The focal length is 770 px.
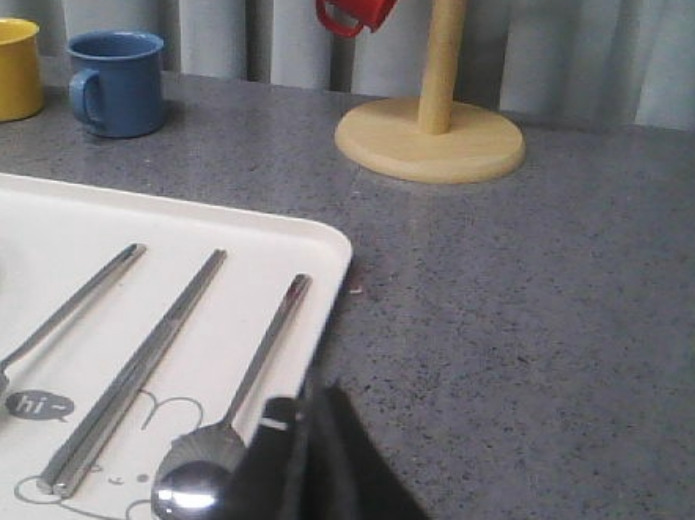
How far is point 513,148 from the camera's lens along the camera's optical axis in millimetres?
606

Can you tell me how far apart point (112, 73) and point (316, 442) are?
537 millimetres

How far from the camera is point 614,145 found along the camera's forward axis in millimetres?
652

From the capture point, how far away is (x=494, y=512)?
31.5 centimetres

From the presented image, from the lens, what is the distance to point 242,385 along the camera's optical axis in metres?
0.355

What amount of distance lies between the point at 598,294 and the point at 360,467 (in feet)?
1.288

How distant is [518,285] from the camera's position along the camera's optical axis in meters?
0.460

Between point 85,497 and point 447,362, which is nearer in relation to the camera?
point 85,497

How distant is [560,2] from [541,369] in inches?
15.10

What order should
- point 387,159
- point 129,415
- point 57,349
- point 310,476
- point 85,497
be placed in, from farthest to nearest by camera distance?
point 387,159
point 57,349
point 129,415
point 85,497
point 310,476

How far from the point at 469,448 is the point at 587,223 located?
240 mm

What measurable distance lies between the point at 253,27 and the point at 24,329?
0.449m

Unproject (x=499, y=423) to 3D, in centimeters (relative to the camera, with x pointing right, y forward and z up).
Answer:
(6.8, 35.8, -7.4)

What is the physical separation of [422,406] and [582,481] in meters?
0.074

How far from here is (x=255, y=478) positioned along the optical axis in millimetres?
88

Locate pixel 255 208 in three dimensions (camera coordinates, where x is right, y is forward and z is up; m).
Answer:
(-0.063, 0.523, 0.035)

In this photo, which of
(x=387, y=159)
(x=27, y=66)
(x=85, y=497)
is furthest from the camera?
(x=27, y=66)

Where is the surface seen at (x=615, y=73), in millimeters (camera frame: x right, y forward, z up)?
(235, 698, 165)

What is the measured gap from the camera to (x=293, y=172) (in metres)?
0.574

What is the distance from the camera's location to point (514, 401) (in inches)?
14.64

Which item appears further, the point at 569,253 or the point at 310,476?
the point at 569,253

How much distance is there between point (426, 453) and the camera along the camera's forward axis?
0.340m

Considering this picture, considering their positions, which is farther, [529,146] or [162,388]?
[529,146]
